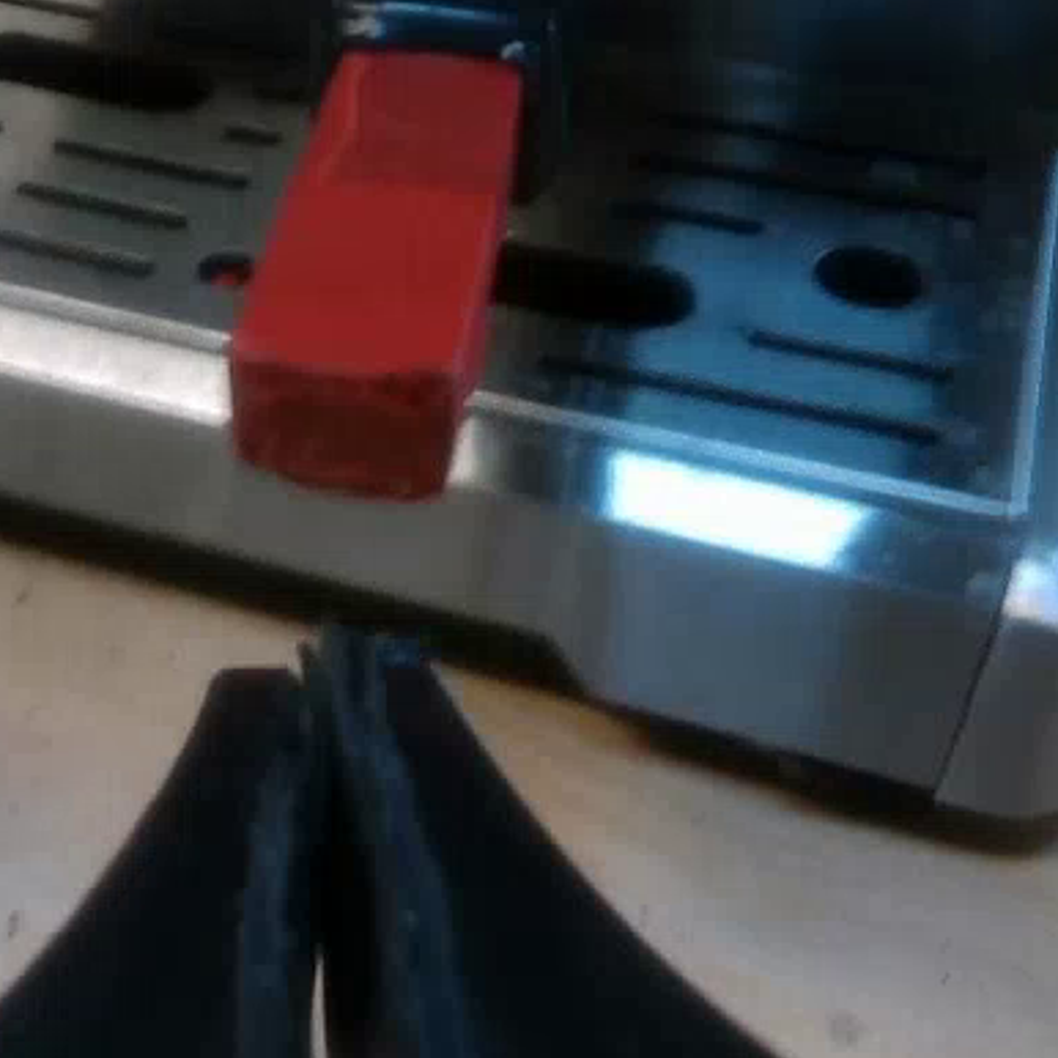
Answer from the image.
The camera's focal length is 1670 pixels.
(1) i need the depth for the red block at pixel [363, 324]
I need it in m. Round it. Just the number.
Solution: 0.15
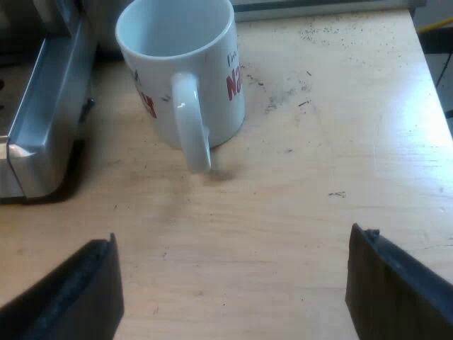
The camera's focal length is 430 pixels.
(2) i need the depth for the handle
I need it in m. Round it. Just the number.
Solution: 0.27
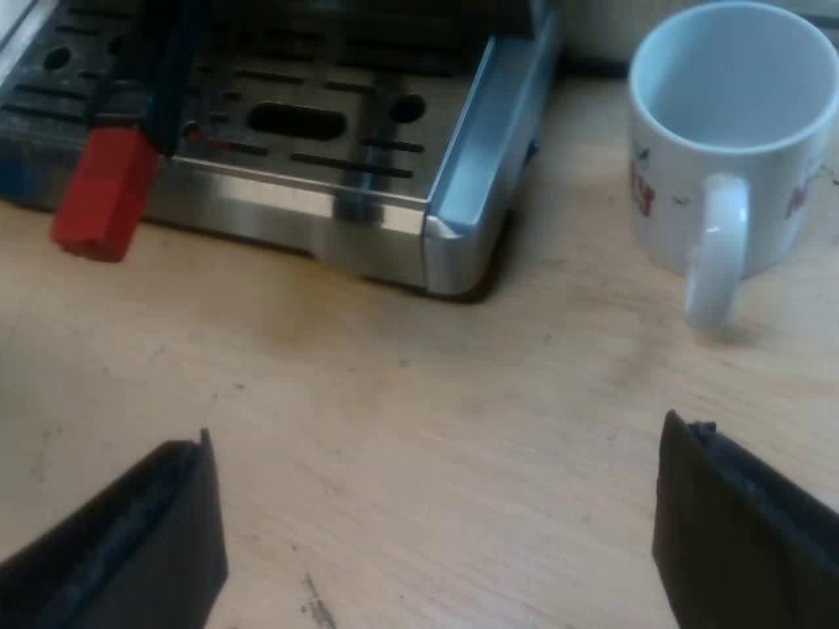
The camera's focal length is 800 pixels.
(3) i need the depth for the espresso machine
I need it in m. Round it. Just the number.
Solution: 0.40
